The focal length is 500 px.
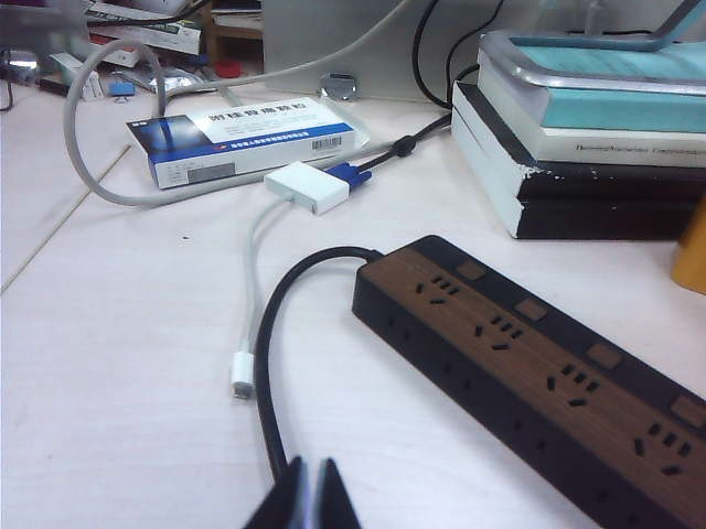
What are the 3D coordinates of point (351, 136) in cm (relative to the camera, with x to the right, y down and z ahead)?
(-1.1, -12.6, 48.6)

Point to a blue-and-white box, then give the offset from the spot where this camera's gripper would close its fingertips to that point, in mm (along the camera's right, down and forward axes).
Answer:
(248, 138), offset (-93, -153, 356)

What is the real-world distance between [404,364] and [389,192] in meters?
0.196

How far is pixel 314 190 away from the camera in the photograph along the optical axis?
0.401 m

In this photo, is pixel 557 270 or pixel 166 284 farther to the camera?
pixel 557 270

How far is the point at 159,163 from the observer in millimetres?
403

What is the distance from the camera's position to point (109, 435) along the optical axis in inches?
9.24

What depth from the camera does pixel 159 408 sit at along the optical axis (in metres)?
0.248

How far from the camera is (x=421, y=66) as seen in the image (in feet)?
1.928

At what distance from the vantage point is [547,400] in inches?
9.08

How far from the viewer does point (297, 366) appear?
0.276 meters

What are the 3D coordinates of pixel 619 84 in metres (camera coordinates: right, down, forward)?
(0.196, -0.139, 0.385)

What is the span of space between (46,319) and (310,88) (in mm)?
428

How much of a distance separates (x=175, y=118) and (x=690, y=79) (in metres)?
0.444

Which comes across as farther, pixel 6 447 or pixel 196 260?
pixel 196 260

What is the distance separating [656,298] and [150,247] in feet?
1.151

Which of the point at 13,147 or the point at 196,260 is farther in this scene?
the point at 13,147

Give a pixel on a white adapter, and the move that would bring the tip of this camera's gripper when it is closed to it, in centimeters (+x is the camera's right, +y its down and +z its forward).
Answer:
(308, 185), offset (-3.5, -10.3, 31.0)

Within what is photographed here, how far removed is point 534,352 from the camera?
0.255 metres
